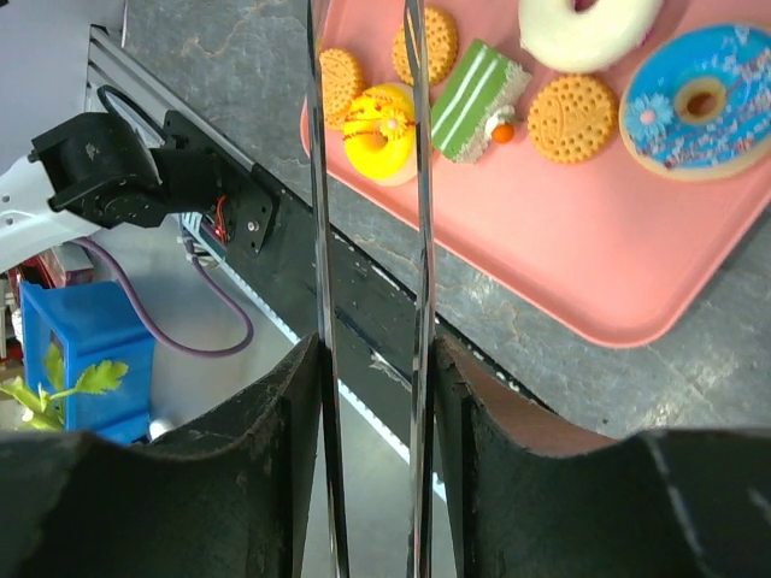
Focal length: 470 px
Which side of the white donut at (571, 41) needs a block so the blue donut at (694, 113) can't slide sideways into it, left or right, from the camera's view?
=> Right
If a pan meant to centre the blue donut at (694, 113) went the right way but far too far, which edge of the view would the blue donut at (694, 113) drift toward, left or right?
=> Left
